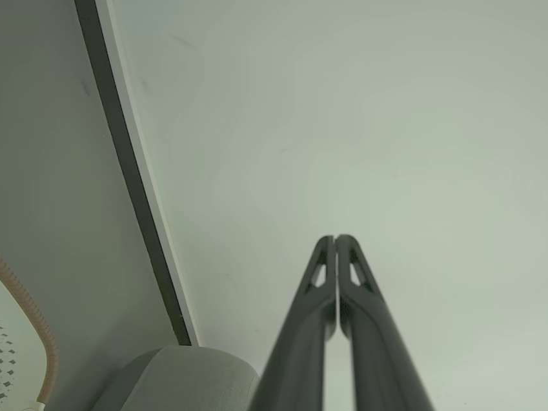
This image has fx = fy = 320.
What's the camera's distance to the spot at pixel x=266, y=103, in cm? Digits only.
Answer: 65.0
From where the camera stands, is the spot at pixel x=17, y=300 or the spot at pixel x=437, y=388 closer?
Answer: spot at pixel x=17, y=300
How much distance separates the camera from the spot at pixel x=336, y=63, in cm? Digits only.
Answer: 59.1
What is the Euclidean distance between the spot at pixel x=336, y=63 and the spot at pixel x=437, y=388, in cm? Digits only.
Answer: 102.1
The spot at pixel x=494, y=284 is how far from the camera, in cm? Digits only.
Answer: 72.4
Distance of the spot at pixel x=250, y=166 from the lens, in cm? Digits only.
Answer: 71.9
